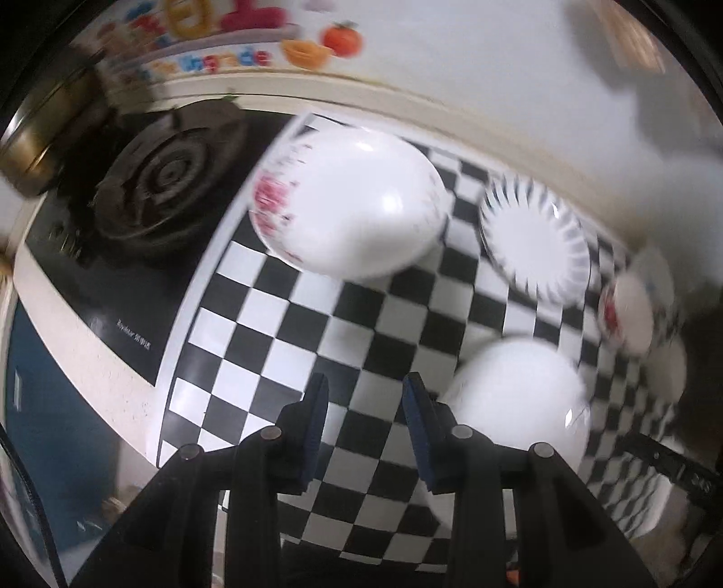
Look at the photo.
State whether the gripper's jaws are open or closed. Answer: The gripper's jaws are open.
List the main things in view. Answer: Plates, bowls, checkered surface, stove, pot, gripper
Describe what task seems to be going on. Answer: The gripper seems to be about to handle or arrange dishes on a kitchen counter.
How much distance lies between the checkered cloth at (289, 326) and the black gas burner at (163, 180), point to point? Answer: 263 mm
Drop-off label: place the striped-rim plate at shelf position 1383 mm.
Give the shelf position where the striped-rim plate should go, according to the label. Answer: 1383 mm
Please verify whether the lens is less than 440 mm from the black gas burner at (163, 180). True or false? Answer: True
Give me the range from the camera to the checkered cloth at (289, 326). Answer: 249 mm
